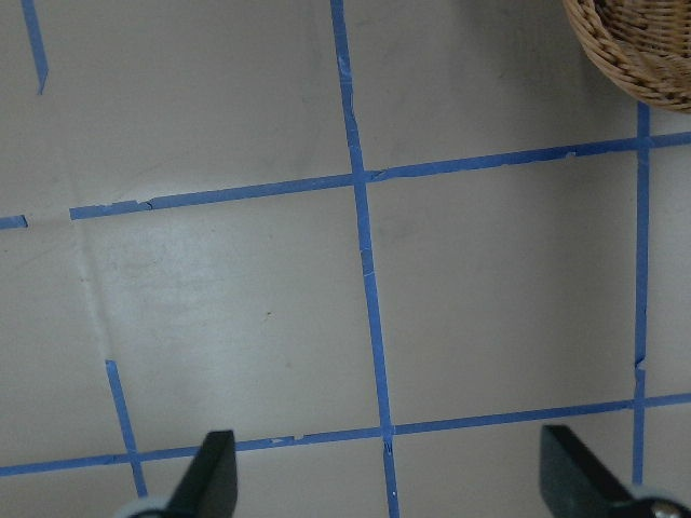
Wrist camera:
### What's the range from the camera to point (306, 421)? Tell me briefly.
The z-distance from the camera to point (306, 421) is 47 centimetres.

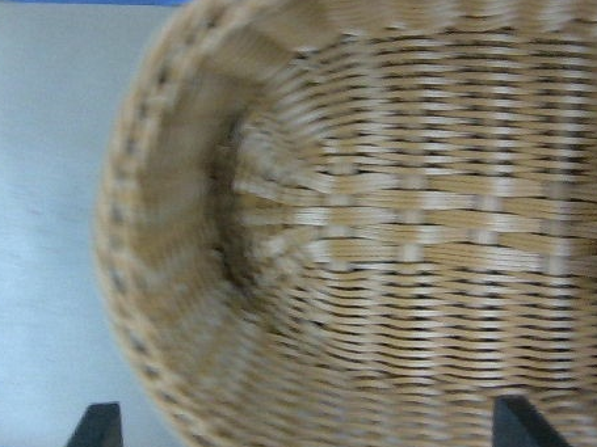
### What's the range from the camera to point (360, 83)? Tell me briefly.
The z-distance from the camera to point (360, 83) is 27 centimetres.

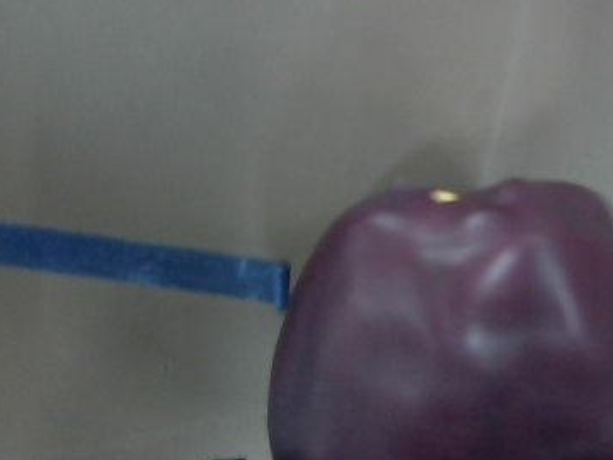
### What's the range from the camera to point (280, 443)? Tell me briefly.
The z-distance from the camera to point (280, 443) is 17 centimetres.

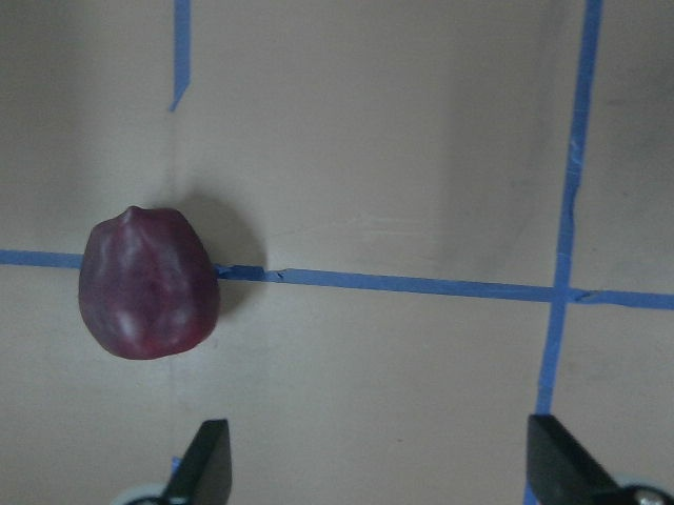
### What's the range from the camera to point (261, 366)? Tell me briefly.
The z-distance from the camera to point (261, 366) is 33 centimetres.

